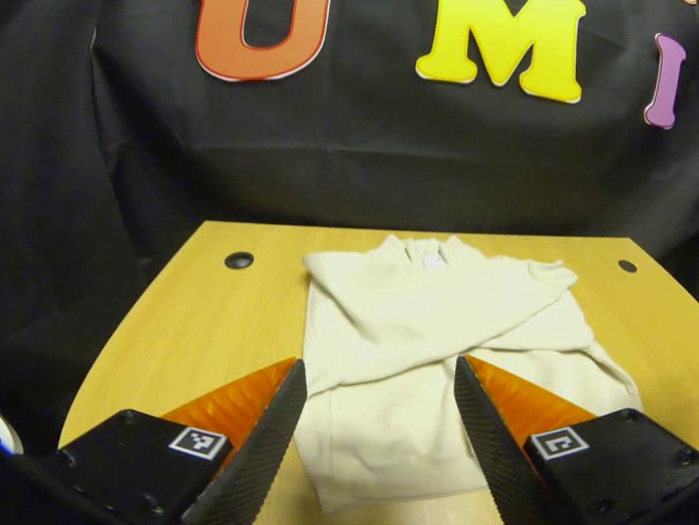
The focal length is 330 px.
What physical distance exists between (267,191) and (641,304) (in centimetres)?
80.1

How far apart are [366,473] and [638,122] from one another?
861 millimetres

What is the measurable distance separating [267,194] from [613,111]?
30.34 inches

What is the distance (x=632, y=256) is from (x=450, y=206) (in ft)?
1.634

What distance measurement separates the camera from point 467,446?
0.833 feet

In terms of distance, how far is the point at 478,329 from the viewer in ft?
1.241

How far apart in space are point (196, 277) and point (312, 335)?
0.248 metres

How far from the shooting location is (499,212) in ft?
2.041

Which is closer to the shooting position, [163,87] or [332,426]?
[332,426]

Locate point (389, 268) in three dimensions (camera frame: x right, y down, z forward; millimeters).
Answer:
(59, 11, 470)

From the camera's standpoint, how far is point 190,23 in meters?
0.399

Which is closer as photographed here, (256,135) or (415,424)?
(415,424)

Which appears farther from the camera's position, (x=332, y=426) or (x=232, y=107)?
(x=232, y=107)

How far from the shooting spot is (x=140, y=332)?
1.256ft

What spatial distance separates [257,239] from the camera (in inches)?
24.07

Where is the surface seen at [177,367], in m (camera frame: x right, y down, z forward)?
(-0.218, 0.153, 0.342)

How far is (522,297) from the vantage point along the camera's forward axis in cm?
43.6

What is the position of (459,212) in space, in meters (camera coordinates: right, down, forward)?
(0.230, -0.117, 0.634)

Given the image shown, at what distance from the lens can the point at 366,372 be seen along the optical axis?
1.106ft

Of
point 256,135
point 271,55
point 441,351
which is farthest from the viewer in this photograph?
point 256,135

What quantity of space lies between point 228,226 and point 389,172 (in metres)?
0.361

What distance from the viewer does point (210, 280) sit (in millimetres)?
493

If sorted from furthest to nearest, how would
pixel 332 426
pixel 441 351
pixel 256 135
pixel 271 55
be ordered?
pixel 256 135
pixel 271 55
pixel 441 351
pixel 332 426
